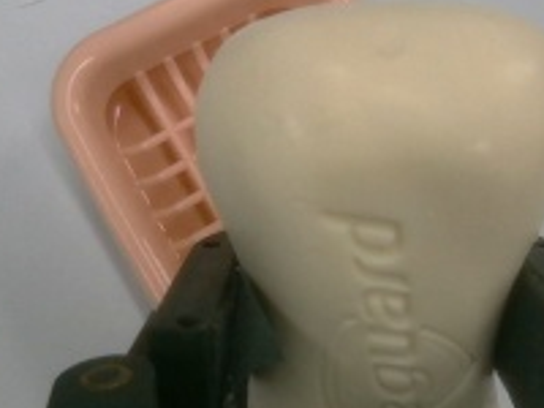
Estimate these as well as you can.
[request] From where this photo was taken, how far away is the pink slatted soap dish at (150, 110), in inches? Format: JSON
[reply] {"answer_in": 6.5}
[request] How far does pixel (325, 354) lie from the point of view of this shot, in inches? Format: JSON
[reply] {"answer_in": 3.4}
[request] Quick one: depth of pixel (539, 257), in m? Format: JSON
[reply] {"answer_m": 0.088}
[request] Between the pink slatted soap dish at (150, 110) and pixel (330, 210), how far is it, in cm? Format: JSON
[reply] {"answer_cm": 10.0}
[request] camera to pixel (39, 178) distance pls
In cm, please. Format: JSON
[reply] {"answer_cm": 17.8}
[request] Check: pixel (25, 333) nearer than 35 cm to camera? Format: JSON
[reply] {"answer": true}
